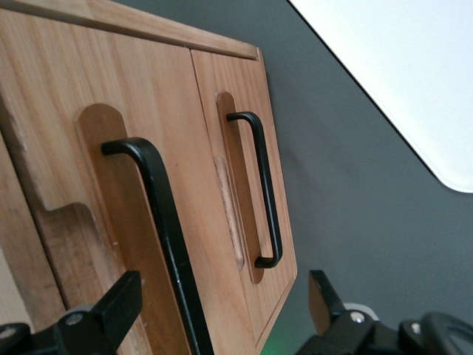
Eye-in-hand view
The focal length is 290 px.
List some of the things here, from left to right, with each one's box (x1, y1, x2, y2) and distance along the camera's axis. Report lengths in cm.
1. wooden cabinet: [0, 1, 296, 355], 14.8 cm
2. white board: [290, 0, 473, 193], 30.4 cm

